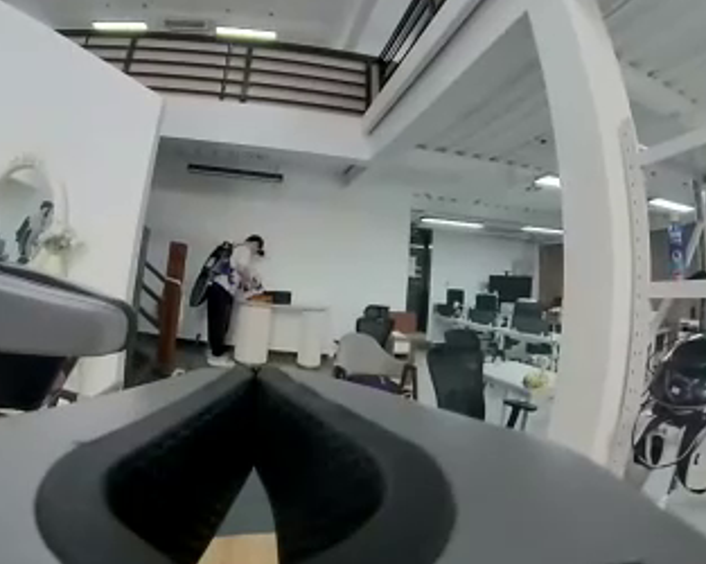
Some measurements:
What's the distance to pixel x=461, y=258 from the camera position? 6.14 m.
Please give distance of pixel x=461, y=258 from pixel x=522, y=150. 2.84 m.
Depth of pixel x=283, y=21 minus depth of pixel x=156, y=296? 2.32 m.
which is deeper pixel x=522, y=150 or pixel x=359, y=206 Pixel x=359, y=206.
